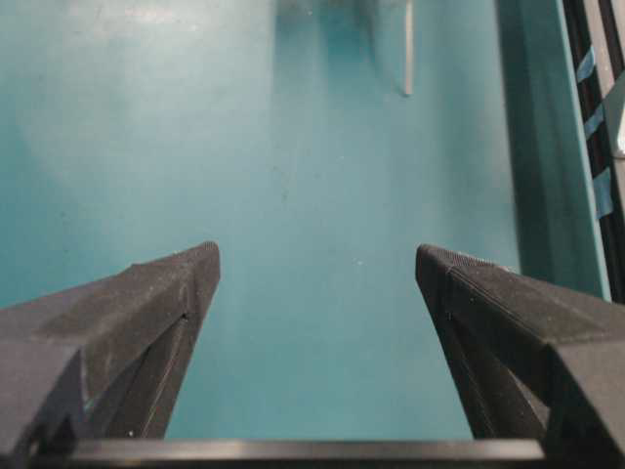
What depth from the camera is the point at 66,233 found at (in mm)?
263

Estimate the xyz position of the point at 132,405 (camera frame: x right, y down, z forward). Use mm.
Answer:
(-33, 34, 121)

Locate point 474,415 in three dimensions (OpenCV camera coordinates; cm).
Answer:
(3.5, 3.8, 12.7)

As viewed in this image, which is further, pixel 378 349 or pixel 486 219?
pixel 486 219

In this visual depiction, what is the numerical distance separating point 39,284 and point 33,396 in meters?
0.183

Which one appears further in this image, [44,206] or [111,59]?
[111,59]

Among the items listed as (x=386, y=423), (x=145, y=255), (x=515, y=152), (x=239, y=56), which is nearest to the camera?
(x=386, y=423)

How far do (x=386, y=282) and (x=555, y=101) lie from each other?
0.126 m

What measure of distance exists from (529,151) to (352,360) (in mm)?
127

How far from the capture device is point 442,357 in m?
0.242

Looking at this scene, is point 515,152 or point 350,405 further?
point 515,152

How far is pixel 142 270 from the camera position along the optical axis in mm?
141

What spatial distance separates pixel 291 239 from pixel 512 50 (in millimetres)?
150

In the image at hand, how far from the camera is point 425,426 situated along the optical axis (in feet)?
0.759

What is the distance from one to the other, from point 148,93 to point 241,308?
116mm

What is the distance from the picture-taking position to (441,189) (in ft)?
0.899

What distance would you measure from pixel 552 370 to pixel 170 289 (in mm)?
76

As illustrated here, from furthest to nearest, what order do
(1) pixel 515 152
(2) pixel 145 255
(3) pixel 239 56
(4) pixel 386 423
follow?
(3) pixel 239 56, (1) pixel 515 152, (2) pixel 145 255, (4) pixel 386 423

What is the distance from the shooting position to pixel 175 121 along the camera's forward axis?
28.7 cm

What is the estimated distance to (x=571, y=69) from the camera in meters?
0.302

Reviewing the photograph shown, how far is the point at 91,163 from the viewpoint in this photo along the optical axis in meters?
0.277

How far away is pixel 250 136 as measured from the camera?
284mm

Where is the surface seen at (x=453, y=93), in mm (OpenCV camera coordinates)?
(72, -65, 296)
